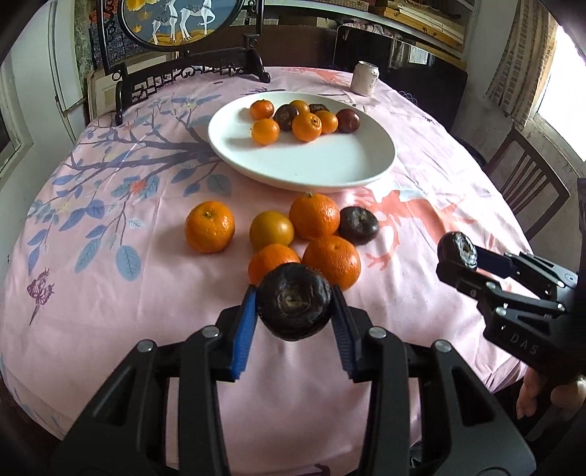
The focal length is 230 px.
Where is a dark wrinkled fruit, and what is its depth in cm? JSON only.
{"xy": [293, 296], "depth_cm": 10.7}
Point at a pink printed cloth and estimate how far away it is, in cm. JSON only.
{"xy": [104, 273], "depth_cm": 15.8}
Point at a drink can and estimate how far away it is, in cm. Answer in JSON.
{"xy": [365, 76], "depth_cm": 44.3}
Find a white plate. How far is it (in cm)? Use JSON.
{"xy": [338, 161], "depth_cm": 27.7}
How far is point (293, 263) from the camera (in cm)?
11.9
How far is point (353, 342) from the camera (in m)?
0.073
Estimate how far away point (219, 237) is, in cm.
17.4
